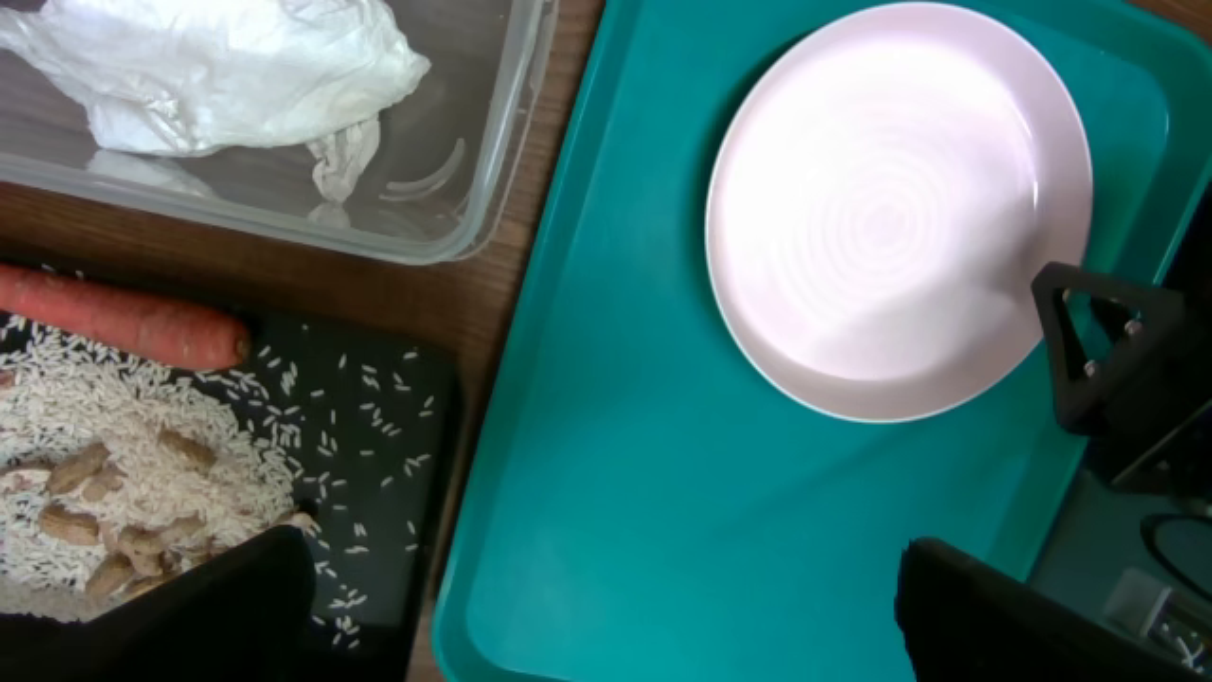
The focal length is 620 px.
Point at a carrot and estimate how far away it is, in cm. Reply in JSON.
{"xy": [175, 332], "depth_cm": 24.4}
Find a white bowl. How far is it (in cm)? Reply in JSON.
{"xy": [902, 192], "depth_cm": 29.1}
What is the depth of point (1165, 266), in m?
0.30
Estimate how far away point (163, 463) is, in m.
0.27
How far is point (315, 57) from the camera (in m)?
0.22
